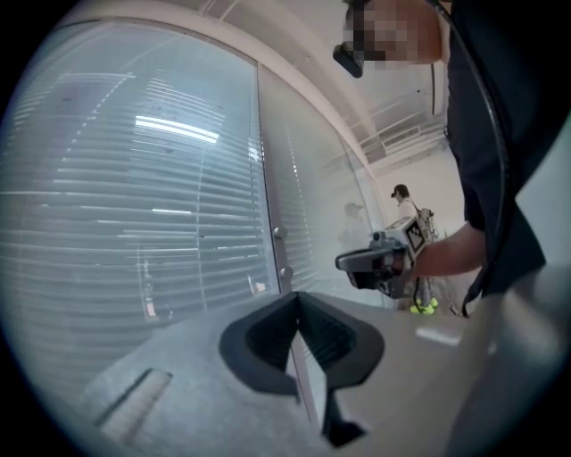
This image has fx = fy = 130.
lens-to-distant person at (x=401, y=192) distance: 1288 millimeters
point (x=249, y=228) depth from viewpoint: 297 millimeters
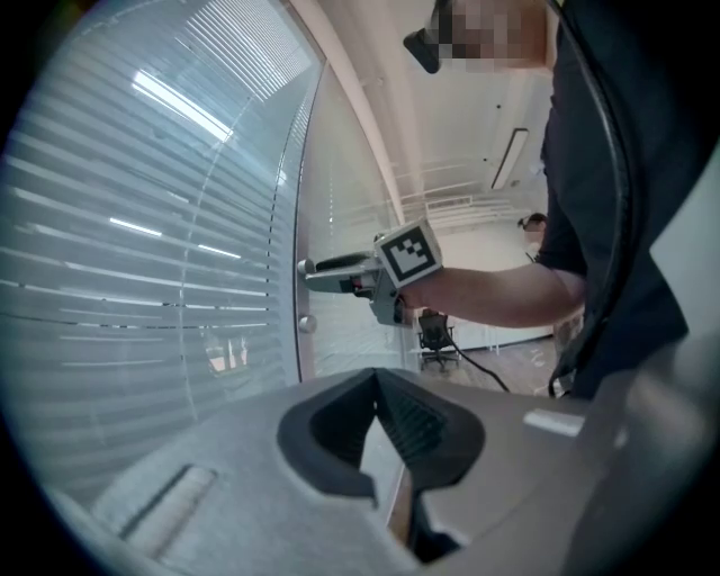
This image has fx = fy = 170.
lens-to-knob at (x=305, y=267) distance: 279 millimeters
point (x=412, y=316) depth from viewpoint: 269 millimeters
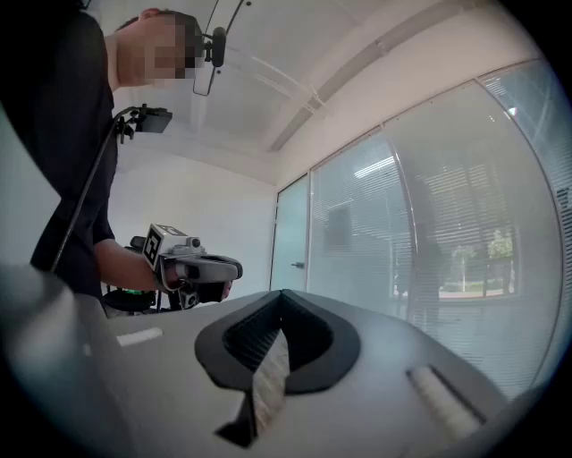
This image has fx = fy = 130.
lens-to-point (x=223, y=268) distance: 168 millimeters
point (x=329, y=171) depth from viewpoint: 1406 millimeters
